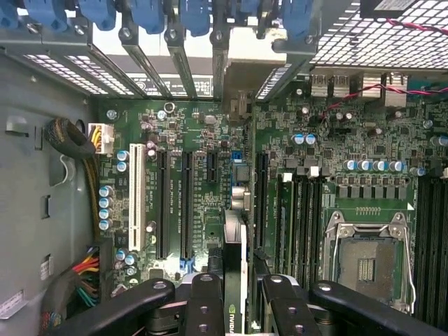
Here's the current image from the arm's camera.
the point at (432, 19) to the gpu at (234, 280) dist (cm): 14.7
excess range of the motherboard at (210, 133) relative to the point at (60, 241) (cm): 4.4
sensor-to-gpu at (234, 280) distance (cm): 12.8
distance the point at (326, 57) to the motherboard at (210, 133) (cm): 10.4
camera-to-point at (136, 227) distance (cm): 21.9
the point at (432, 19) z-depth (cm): 12.1
